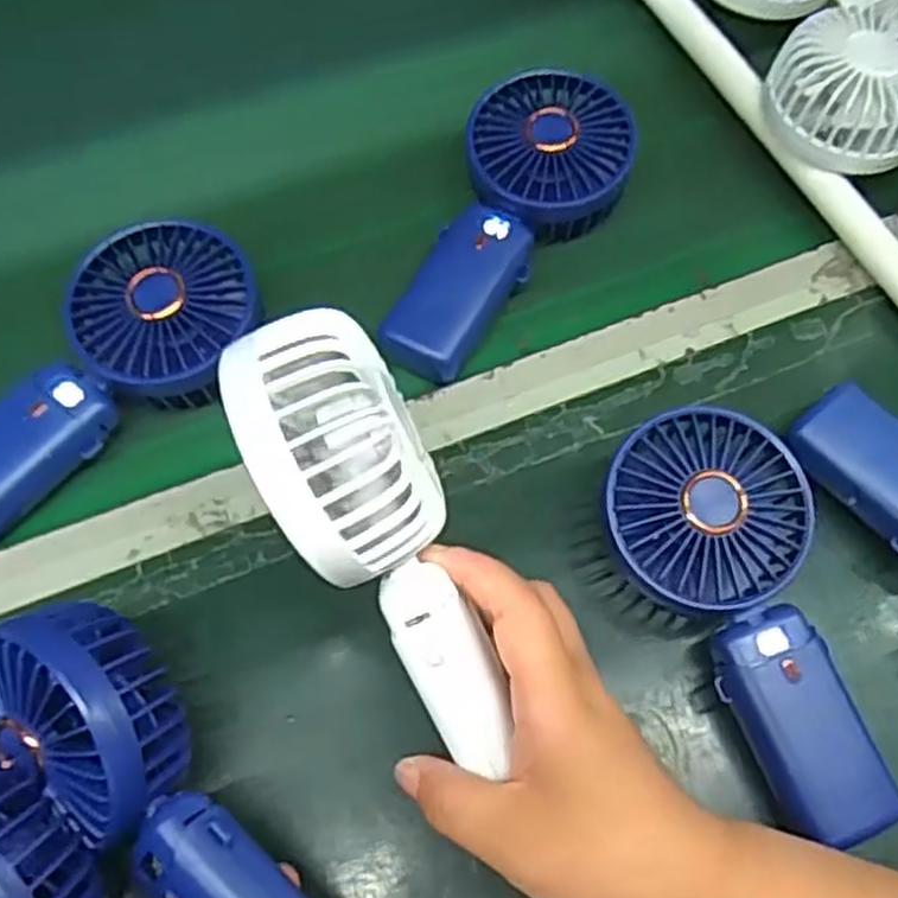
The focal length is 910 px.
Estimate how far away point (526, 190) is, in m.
0.445
